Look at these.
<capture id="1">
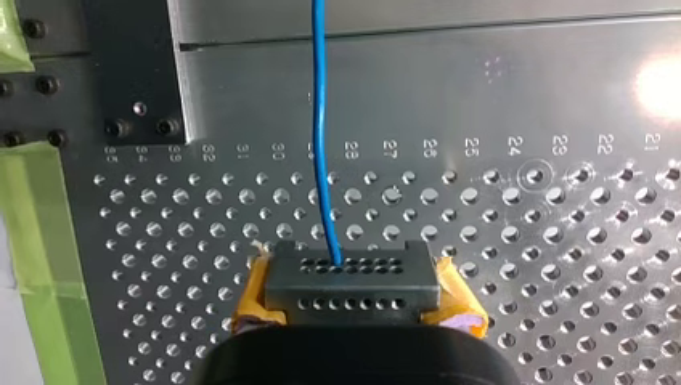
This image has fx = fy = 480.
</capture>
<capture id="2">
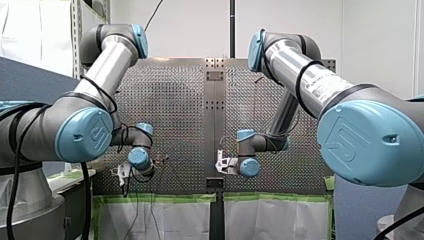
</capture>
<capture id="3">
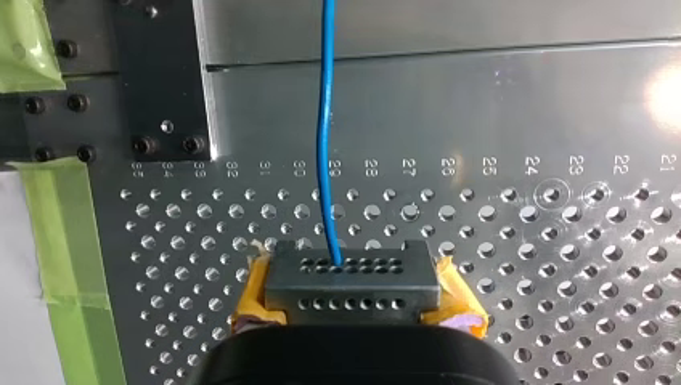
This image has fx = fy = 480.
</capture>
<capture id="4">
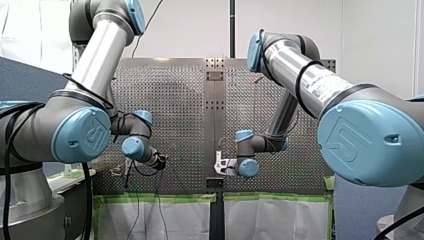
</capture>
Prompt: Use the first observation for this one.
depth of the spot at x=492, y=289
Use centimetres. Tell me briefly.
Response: About 25.8 cm from the camera.

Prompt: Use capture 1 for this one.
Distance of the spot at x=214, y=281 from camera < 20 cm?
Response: nope

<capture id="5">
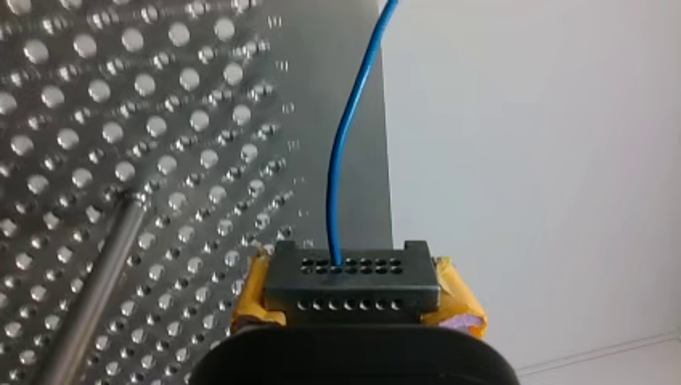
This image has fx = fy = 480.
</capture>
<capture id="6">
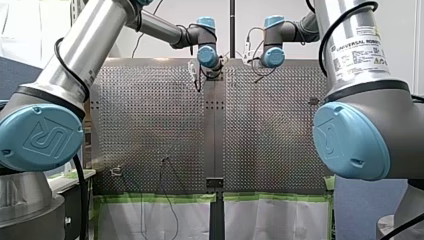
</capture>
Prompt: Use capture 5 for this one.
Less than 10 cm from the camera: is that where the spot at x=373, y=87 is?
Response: nope

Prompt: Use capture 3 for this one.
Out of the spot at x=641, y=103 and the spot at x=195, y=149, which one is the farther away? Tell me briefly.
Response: I'd go with the spot at x=195, y=149.

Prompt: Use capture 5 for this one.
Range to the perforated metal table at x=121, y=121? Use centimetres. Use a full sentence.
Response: The camera is 22.6 cm from the perforated metal table at x=121, y=121.

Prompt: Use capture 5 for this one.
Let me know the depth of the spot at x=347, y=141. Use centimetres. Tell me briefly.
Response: Roughly 25.2 cm from the viewpoint.

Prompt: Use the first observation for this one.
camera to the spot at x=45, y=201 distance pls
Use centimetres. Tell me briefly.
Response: The camera is 29.4 cm from the spot at x=45, y=201.

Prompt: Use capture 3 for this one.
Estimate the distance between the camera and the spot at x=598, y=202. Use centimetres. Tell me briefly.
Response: About 23.7 cm.

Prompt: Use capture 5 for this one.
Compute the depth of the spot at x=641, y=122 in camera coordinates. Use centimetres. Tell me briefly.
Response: I'd say 102.2 cm.

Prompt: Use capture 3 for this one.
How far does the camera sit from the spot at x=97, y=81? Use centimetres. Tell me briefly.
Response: Roughly 27.7 cm.

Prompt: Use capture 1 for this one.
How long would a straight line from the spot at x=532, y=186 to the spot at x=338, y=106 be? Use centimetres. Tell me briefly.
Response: 10.4 cm or so.

